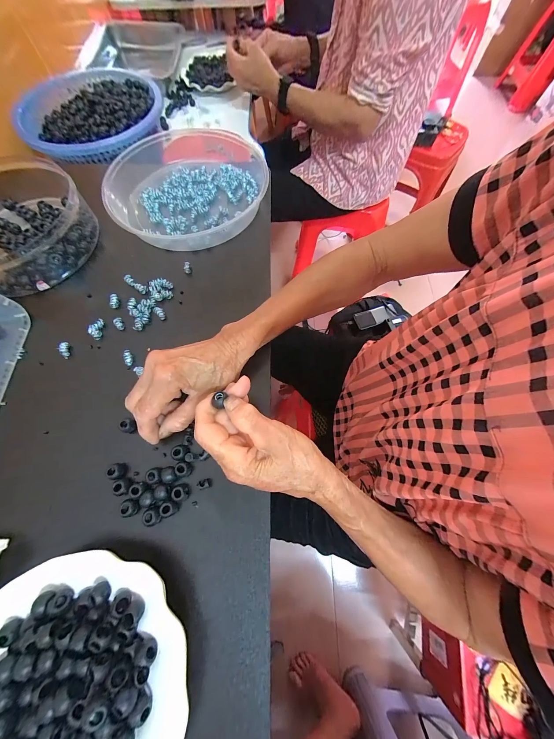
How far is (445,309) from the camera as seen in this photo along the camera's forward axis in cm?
21.7

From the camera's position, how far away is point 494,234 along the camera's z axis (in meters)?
0.204

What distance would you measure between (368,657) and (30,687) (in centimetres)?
102.5

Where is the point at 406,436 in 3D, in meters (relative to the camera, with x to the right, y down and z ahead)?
(0.121, 0.063, 0.230)

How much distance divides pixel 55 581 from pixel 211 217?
1.473 feet

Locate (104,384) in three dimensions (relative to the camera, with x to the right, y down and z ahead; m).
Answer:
(-0.229, 0.020, 0.326)

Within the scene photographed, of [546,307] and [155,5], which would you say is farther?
[155,5]

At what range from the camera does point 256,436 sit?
0.191 metres

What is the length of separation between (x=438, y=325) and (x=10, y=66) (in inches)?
63.62

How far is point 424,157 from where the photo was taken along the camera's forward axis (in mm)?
946

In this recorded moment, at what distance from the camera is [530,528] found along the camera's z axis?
0.490 feet

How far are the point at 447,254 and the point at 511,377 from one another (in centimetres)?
15.8

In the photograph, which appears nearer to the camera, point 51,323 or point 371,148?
point 51,323

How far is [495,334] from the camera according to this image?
0.175 metres

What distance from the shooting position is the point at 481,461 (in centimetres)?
17.0

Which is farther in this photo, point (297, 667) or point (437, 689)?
point (297, 667)

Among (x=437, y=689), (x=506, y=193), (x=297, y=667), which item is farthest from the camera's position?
(x=297, y=667)

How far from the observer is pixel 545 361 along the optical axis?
0.140 metres

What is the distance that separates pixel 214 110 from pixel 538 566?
1.019m

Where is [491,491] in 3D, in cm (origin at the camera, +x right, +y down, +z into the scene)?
(13.7, 7.8, 15.7)

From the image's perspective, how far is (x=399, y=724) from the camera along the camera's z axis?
24.38 inches

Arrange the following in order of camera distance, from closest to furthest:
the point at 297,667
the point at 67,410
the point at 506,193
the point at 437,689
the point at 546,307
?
the point at 546,307
the point at 506,193
the point at 67,410
the point at 437,689
the point at 297,667
